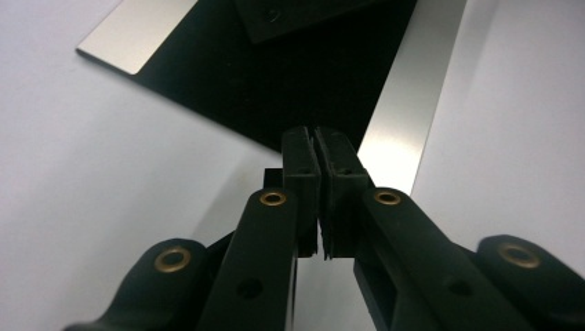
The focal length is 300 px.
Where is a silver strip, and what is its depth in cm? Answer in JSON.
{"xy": [395, 139], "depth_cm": 14.7}
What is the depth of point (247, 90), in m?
0.14
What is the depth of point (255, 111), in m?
0.14
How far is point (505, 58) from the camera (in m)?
0.18
